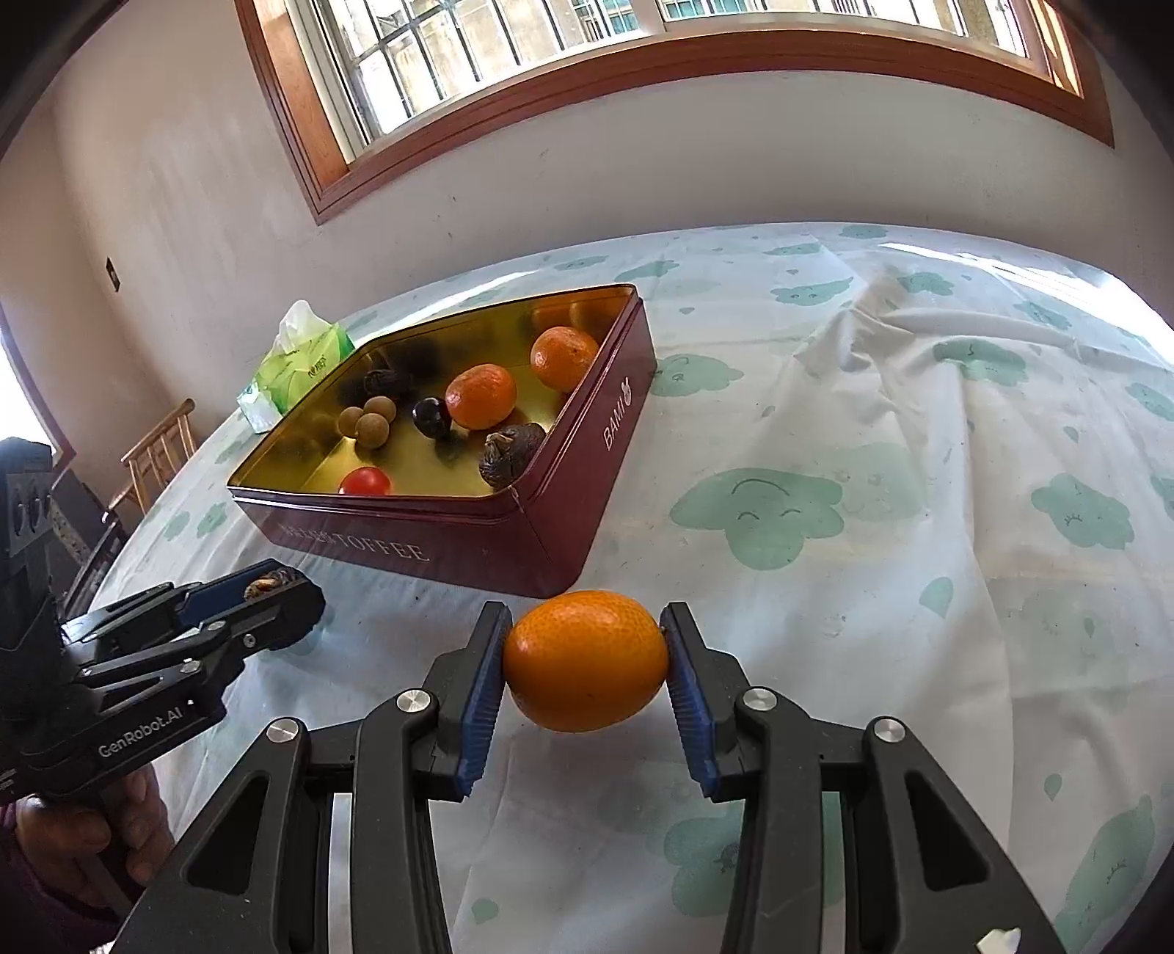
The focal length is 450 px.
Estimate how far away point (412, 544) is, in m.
0.165
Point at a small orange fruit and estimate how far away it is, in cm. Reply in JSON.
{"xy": [564, 352], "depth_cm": 24.1}
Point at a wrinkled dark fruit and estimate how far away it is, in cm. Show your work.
Pixel: (507, 452)
Edges: (486, 483), (524, 423)
Apparent size = √((524 − 486)² + (483 − 423)²) = 71 px
True size ≈ 3.3 cm
Depth = focal length × true size / apparent size = 450 × 3.3 / 71 = 20.9 cm
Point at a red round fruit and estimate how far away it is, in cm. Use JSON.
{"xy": [365, 481], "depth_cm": 21.4}
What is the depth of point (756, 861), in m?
0.041
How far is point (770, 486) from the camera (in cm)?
16.8
